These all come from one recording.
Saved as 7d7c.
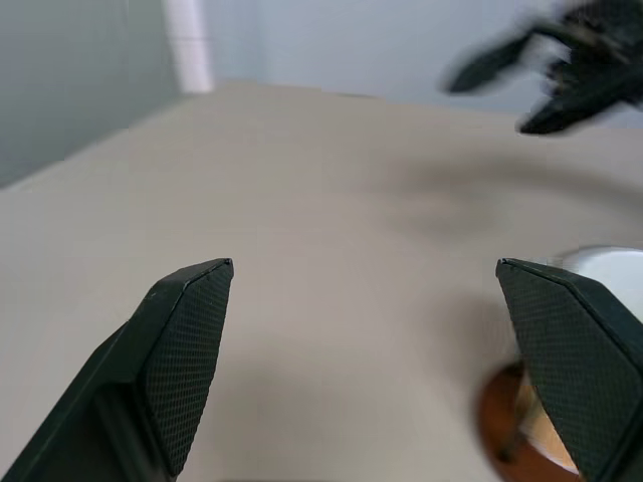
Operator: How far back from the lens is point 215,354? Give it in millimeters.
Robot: 90
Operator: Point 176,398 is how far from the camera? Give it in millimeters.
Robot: 68
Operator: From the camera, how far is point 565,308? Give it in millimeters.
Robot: 75
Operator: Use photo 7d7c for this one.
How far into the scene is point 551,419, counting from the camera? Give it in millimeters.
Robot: 80
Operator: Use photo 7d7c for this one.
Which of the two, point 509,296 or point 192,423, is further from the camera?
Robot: point 509,296
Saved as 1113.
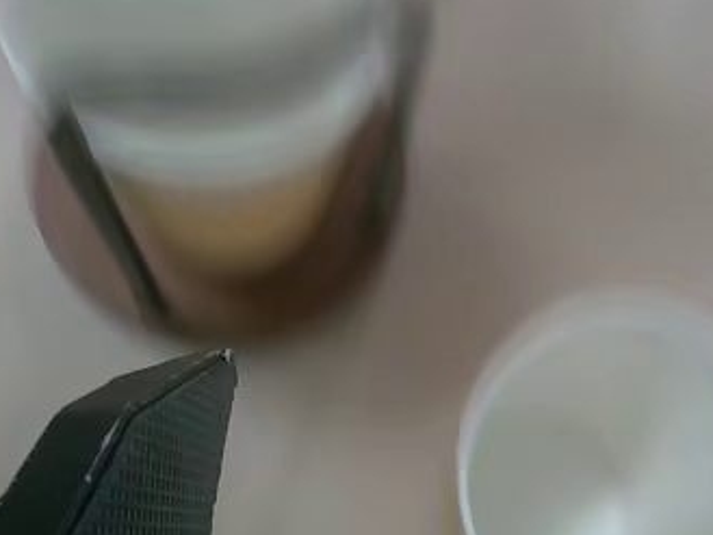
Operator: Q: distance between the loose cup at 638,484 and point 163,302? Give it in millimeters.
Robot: 148
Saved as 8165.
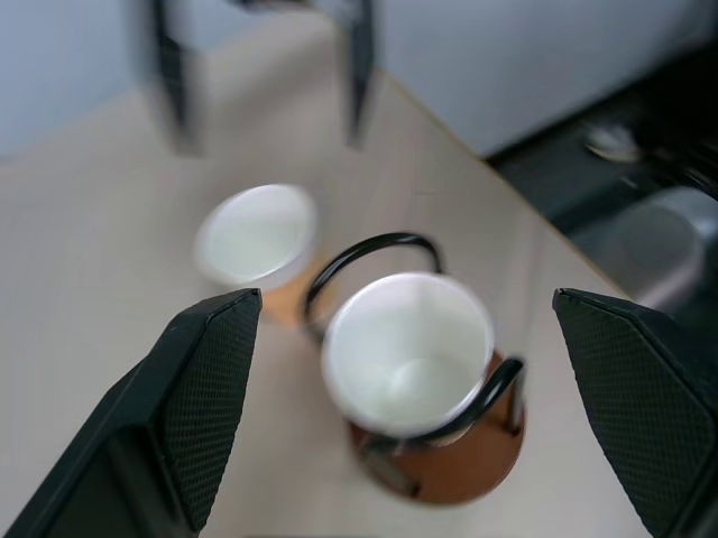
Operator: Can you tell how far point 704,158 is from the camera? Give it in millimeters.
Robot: 963
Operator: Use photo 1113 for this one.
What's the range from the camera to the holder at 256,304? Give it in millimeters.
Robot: 255
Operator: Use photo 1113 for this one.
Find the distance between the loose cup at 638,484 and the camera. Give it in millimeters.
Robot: 242
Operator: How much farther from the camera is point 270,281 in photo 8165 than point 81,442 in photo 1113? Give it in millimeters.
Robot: 201
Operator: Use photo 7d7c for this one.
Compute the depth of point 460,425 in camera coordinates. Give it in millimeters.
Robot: 264
